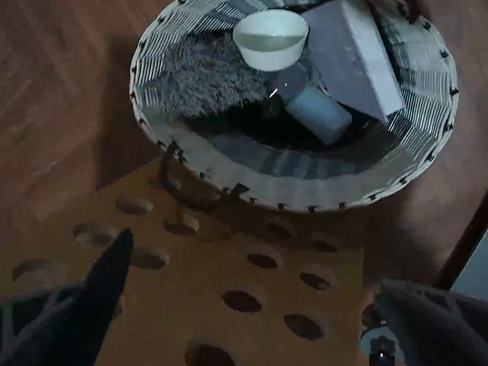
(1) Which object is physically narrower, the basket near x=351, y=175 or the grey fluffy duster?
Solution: grey fluffy duster
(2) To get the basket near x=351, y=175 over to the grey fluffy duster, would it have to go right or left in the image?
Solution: left
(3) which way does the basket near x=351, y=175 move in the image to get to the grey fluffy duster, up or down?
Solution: up
